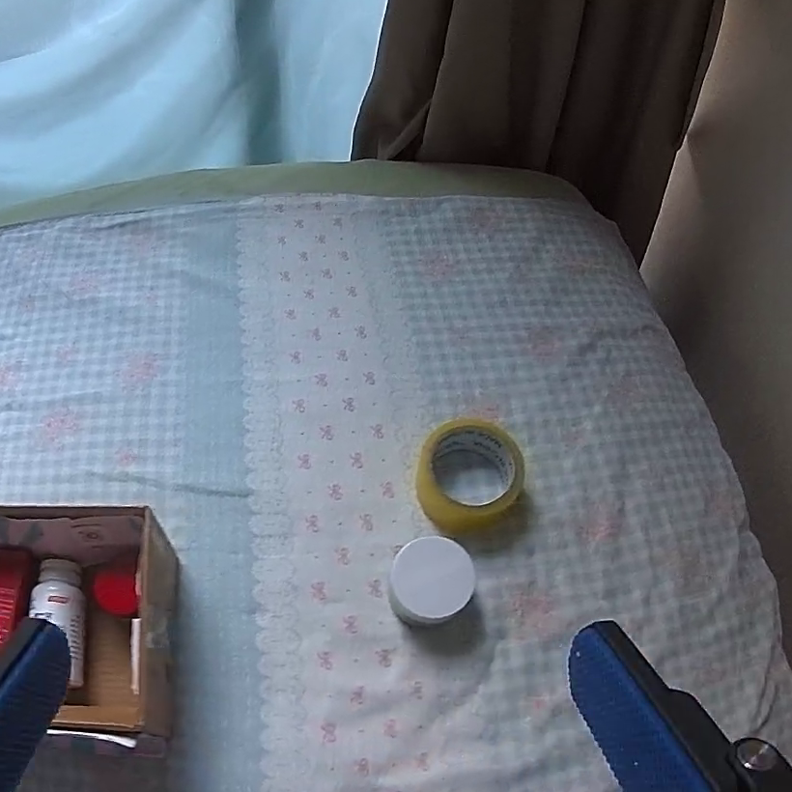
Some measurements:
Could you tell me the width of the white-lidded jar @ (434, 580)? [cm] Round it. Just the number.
7

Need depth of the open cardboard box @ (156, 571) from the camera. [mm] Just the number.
426

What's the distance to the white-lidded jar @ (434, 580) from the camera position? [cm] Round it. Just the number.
45

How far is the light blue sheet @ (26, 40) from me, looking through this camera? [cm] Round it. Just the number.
70

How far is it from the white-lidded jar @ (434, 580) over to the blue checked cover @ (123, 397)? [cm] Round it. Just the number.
36

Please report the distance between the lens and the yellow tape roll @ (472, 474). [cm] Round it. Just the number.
53

